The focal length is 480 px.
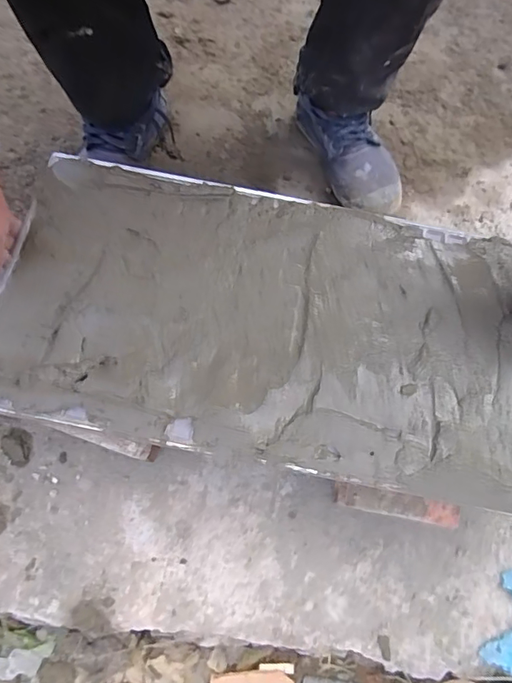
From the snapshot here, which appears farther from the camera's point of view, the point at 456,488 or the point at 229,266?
the point at 229,266

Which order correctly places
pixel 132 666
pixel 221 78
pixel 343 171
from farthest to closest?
pixel 221 78, pixel 343 171, pixel 132 666

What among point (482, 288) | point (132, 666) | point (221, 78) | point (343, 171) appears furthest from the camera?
point (221, 78)

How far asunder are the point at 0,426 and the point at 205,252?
33.9 cm

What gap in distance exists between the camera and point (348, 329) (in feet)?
1.60

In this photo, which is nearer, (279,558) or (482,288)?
(482,288)

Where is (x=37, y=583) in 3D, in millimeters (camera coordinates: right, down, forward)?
(-243, 270, 550)

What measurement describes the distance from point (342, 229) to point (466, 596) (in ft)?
1.47

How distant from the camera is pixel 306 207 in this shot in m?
0.54

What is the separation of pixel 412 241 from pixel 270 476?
1.072 ft

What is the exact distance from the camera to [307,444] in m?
0.46

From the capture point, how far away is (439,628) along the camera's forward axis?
538 millimetres

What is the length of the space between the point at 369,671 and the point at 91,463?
16.19 inches

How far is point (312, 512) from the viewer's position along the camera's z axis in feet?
1.90

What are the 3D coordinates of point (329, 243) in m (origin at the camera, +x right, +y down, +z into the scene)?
(0.082, -0.109, 0.522)

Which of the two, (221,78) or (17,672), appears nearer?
(17,672)

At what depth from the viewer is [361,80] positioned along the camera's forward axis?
562 mm

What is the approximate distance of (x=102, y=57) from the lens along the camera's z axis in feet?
1.76

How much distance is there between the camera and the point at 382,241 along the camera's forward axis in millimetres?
522

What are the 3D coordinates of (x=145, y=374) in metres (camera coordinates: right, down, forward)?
(-0.108, 0.032, 0.473)

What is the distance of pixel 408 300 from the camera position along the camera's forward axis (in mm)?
507

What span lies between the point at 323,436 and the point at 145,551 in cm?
26.9

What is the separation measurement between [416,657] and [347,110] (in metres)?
0.68
